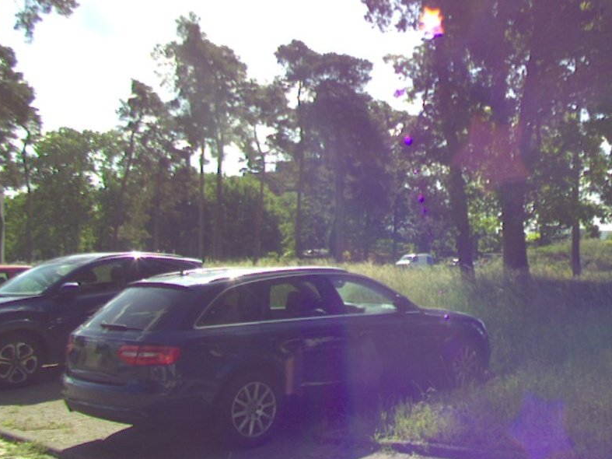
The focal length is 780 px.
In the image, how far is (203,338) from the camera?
6.25 meters

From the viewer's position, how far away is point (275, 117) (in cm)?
7166

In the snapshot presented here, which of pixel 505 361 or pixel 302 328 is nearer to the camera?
pixel 302 328

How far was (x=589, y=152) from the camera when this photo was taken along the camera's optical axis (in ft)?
103

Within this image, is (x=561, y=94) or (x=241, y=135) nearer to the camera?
(x=561, y=94)

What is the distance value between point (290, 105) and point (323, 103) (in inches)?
268

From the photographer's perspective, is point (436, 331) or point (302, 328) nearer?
point (302, 328)

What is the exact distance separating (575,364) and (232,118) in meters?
73.3

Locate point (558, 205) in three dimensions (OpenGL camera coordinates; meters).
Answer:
(11.93, 1.12, -35.35)

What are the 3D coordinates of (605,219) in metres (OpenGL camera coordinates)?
(12.97, 0.45, -32.11)

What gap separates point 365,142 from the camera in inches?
2489

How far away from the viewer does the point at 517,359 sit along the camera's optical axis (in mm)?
9208

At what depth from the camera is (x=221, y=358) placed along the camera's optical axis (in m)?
6.23

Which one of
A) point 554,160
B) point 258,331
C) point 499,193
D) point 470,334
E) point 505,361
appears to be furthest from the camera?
point 499,193

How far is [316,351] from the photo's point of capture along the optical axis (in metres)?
6.79

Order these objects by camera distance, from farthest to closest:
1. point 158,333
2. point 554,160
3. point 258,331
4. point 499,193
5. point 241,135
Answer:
point 241,135
point 499,193
point 554,160
point 258,331
point 158,333

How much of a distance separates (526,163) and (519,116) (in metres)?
4.40

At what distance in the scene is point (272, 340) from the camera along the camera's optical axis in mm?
6583

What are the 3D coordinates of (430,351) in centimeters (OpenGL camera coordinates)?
(128, -121, -776)

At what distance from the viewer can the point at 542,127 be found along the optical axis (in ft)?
109

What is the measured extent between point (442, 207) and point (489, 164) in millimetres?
7509

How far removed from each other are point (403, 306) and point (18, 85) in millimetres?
61839

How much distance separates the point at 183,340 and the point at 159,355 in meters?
0.21
